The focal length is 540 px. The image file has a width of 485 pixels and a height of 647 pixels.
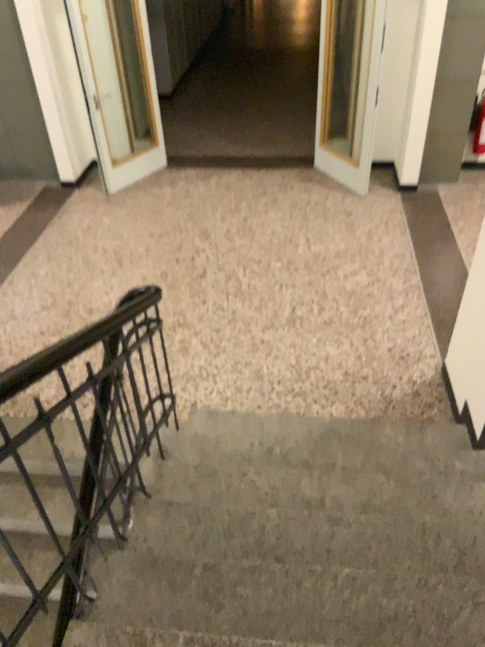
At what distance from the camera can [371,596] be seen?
1.76 metres

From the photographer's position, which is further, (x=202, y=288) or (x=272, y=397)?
(x=202, y=288)

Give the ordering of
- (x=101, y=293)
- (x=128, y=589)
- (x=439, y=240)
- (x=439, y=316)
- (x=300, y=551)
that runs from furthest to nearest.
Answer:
(x=439, y=240) > (x=101, y=293) > (x=439, y=316) > (x=300, y=551) > (x=128, y=589)

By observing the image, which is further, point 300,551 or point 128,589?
point 300,551

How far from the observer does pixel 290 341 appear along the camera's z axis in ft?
13.0

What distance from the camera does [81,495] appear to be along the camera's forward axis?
2260 millimetres

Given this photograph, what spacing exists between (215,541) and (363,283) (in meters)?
2.87

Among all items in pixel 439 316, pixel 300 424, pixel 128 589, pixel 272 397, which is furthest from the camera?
pixel 439 316

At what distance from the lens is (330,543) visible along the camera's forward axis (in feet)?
6.70

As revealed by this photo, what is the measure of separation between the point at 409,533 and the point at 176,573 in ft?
2.97

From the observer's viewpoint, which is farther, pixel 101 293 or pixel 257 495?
pixel 101 293

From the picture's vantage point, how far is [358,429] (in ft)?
9.96

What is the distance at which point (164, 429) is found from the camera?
2.98 meters

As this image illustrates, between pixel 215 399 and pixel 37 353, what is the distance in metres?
1.76

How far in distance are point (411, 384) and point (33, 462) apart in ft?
7.93

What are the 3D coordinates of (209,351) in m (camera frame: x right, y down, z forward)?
(-0.23, 0.25, 3.90)

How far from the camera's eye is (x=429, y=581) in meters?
1.84

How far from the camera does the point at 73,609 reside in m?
1.73

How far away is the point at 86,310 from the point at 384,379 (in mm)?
2332

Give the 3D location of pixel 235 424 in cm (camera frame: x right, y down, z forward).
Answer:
(-4, 61, 310)

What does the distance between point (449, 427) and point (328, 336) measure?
3.84 ft

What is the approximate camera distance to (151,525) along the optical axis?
2172 mm

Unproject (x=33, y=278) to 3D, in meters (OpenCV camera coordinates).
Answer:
(-1.79, -0.33, 4.68)
